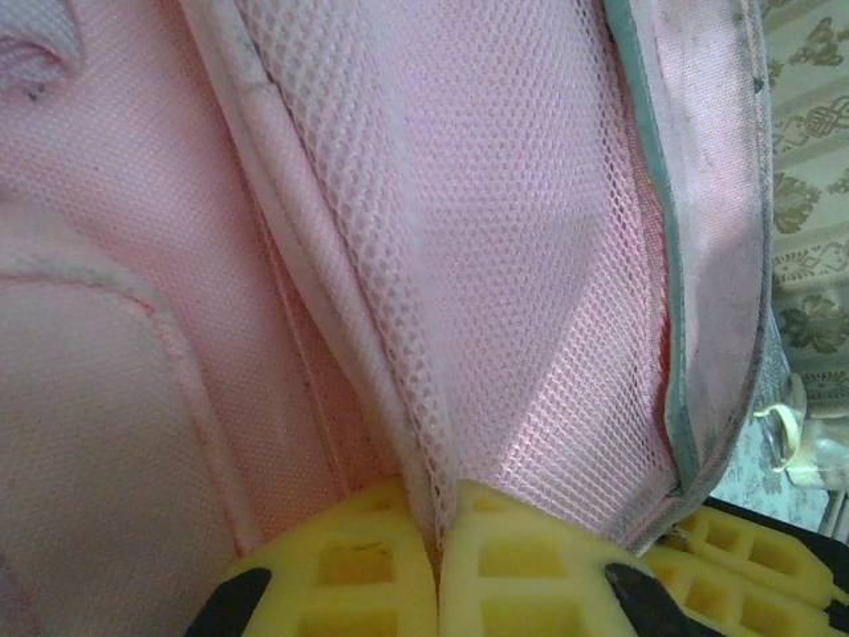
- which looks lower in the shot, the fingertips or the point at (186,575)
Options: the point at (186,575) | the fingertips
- the point at (186,575)
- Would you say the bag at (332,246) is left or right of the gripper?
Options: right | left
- left
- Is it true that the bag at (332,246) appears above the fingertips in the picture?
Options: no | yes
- yes
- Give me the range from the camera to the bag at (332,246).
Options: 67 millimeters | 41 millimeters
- 67 millimeters
